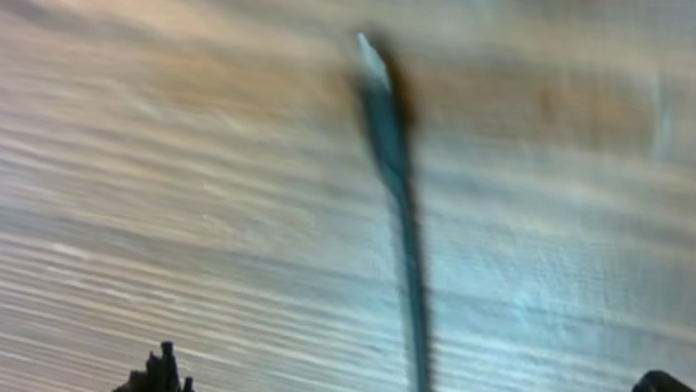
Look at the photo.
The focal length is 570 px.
the surface at (166, 121) z distance from camera	0.154 metres
more remote of the surface at (585, 201) and the surface at (261, 166)	the surface at (261, 166)
depth at the surface at (390, 201)	0.143 metres
the surface at (559, 234) or the surface at (475, 366) in front	the surface at (559, 234)
sensor-to-surface at (602, 366) distance	0.144 metres
